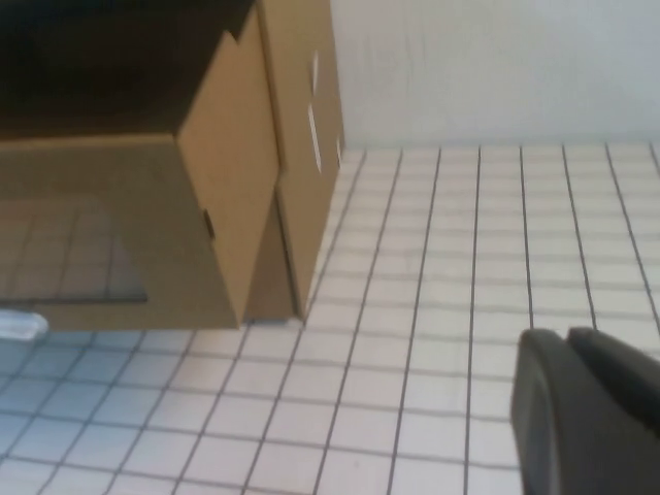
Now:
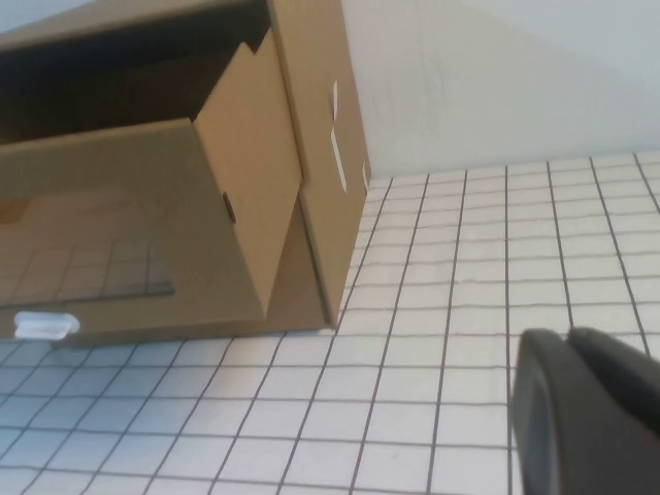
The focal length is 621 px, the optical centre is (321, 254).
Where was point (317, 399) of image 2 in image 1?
[283, 397]
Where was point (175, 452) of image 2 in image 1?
[140, 446]
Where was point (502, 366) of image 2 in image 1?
[464, 374]
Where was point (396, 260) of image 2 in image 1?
[366, 247]
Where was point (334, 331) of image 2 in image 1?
[302, 323]
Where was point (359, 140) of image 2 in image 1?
[335, 114]
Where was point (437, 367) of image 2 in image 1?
[401, 371]
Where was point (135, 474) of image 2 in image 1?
[99, 469]
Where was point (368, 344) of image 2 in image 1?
[335, 341]
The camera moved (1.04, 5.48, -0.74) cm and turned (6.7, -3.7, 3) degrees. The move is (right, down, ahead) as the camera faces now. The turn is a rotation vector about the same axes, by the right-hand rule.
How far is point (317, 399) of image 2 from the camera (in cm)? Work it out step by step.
Match in image 1: (283, 397)
Lens distortion: small
With the camera's turn undone = (283, 397) rotated by (-6.7, 3.7, -3) degrees = (332, 476)
Parallax in y = 476 - 399 = 77 px
Pixels from centre = 476 - 254 = 222 px
Depth = (focal length · move down - pixels from centre · move ahead) / parallax = (621 · 5.48 - 222 · (-0.74)) / 77 = (3403.08 - (-164.28)) / 77 = 3567.36 / 77 = 46.3 cm
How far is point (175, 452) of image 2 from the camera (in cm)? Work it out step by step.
Match in image 1: (140, 446)
Lens distortion: small
With the camera's turn undone = (140, 446) rotated by (-6.7, 3.7, -3) degrees = (188, 534)
Parallax in y = 534 - 452 = 82 px
Pixels from centre = 534 - 254 = 280 px
Depth = (focal length · move down - pixels from centre · move ahead) / parallax = (621 · 5.48 - 280 · (-0.74)) / 82 = (3403.08 - (-207.2)) / 82 = 3610.28 / 82 = 44.0 cm
